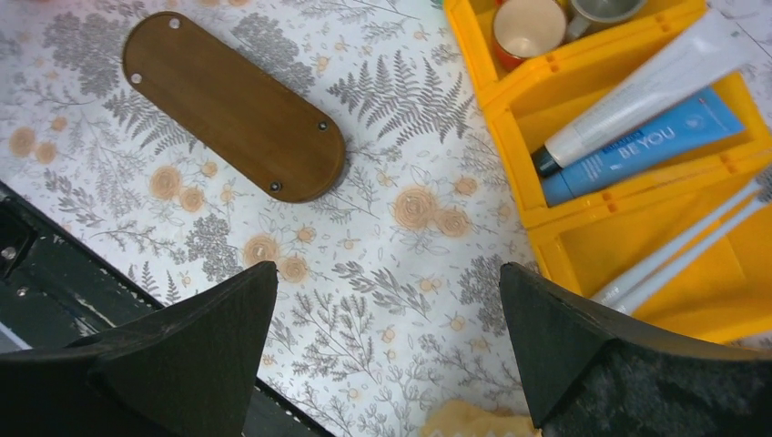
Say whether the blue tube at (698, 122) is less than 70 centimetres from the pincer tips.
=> Yes.
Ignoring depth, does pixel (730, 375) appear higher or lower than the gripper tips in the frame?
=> Pixel (730, 375) is lower in the frame.
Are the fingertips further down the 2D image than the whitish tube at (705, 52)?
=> Yes.
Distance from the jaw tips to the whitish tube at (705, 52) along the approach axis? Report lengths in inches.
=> 8.2 inches along the approach axis.
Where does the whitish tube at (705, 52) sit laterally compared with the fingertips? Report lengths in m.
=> 0.241 metres to the right, roughly.
